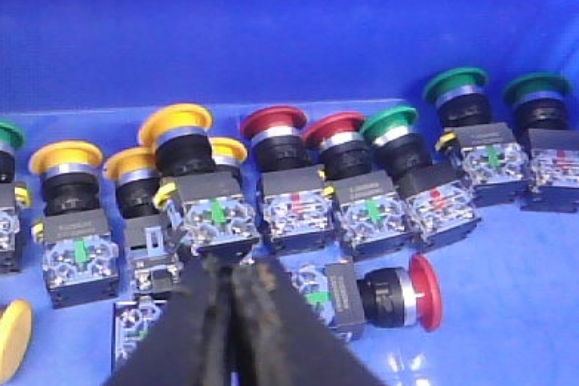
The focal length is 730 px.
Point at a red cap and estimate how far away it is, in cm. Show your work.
Location: (424, 277)
Edges: (419, 253), (434, 328)
Apparent span = √((434 − 419)² + (328 − 253)²) = 76 px
Actual span ≈ 3.6 cm
Depth = focal length × actual span / apparent span = 730 × 3.6 / 76 = 34.6 cm
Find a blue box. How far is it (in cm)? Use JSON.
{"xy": [55, 5], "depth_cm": 35.3}
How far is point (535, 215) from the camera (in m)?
0.414
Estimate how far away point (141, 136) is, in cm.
36.5
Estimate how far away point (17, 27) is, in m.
0.363
